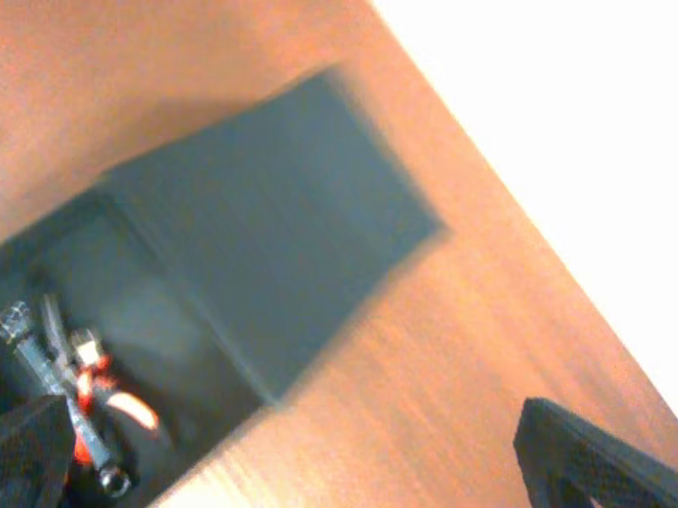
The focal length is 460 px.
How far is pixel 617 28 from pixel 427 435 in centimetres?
37.1

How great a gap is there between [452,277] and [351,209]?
0.421 ft

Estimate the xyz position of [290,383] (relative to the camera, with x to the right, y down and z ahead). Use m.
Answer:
(-0.036, 0.094, 0.333)

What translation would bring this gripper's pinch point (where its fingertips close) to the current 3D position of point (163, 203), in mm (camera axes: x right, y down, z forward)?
(-118, -71, 226)

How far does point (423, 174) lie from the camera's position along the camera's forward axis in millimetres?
487

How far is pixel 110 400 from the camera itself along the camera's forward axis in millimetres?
345

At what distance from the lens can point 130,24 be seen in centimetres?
39.6

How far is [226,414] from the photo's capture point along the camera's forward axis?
387mm

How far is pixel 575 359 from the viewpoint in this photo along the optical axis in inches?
20.78

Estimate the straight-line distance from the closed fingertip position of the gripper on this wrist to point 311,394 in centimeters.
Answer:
33.6

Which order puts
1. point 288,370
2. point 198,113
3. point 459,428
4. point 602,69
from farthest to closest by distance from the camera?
point 459,428
point 198,113
point 602,69
point 288,370

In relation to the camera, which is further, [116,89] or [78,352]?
[116,89]

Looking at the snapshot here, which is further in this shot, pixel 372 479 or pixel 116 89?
pixel 372 479

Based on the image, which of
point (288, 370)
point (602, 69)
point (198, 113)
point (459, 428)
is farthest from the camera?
point (459, 428)

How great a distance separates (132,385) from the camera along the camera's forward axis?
1.187ft

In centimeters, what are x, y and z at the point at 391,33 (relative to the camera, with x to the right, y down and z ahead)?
(5.5, -23.6, 49.4)

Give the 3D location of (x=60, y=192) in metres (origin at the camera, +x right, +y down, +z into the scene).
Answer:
(-0.232, -0.051, 0.359)

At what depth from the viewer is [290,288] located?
369 millimetres

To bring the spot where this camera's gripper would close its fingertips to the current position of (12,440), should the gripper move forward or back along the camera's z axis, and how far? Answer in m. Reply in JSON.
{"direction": "back", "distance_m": 0.024}

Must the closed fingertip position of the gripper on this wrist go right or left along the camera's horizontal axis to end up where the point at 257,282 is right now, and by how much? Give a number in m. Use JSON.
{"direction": "left", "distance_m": 0.054}

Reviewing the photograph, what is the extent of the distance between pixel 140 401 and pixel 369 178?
29.4 centimetres

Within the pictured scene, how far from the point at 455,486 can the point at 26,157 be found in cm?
49.2

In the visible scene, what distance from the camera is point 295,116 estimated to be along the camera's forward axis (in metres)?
0.444

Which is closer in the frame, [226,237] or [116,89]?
[226,237]

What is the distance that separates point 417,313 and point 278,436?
177mm

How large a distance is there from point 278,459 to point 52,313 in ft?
0.743

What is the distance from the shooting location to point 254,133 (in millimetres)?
413
